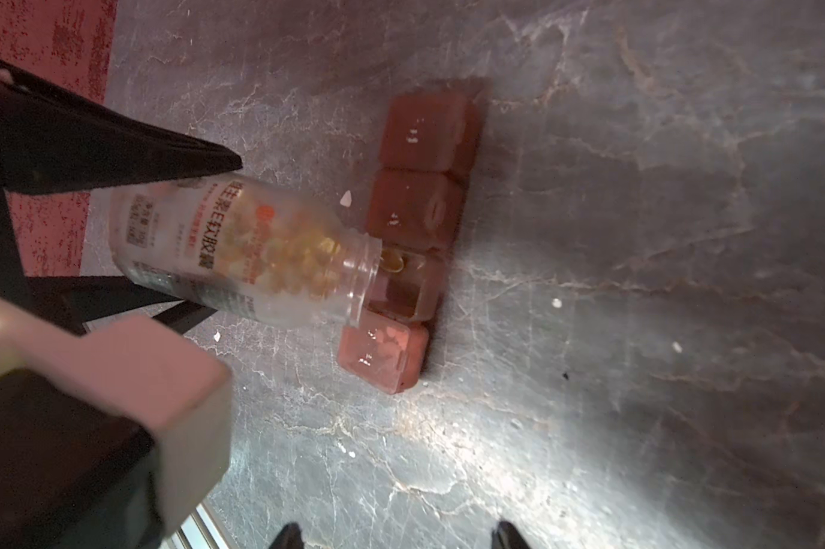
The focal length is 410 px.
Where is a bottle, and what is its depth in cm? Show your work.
Pixel: (231, 243)
Edges: (111, 206), (369, 285)
Span in the image = √((369 - 111)² + (285 - 206)²) = 270 px
Real span ≈ 9.3 cm
Distance = focal length · real span / span in the image = 410 · 9.3 / 270 = 14.1 cm
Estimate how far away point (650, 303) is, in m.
0.13
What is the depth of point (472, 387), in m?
0.17
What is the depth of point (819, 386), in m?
0.10
